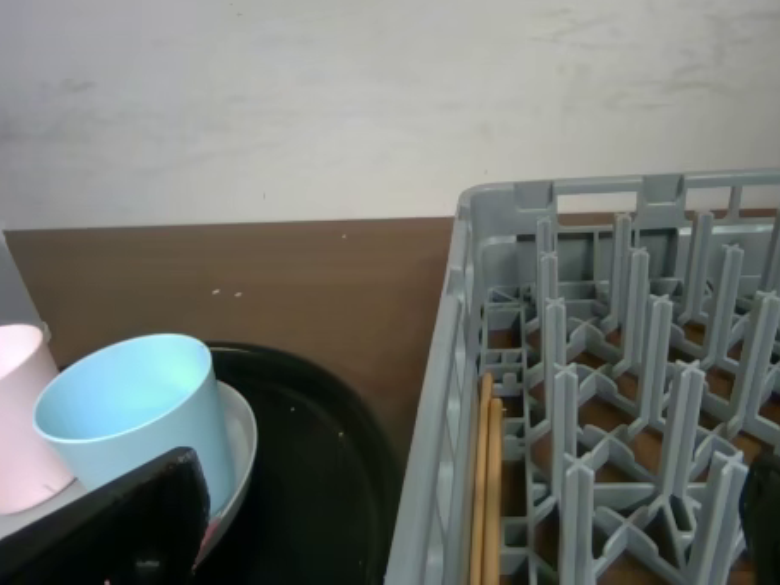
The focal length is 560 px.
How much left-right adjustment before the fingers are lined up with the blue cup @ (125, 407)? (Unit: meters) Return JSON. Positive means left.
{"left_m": 0.175}
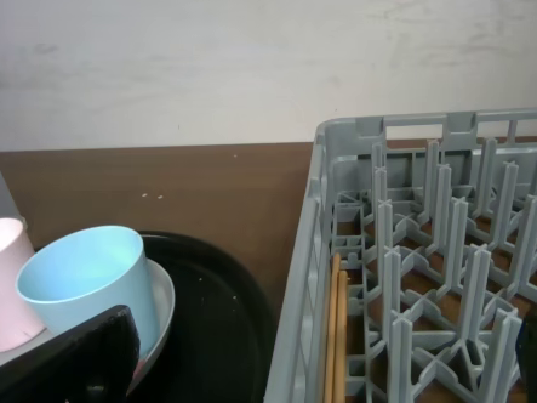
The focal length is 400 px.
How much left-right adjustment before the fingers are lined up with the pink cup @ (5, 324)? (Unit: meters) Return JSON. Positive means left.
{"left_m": 0.232}
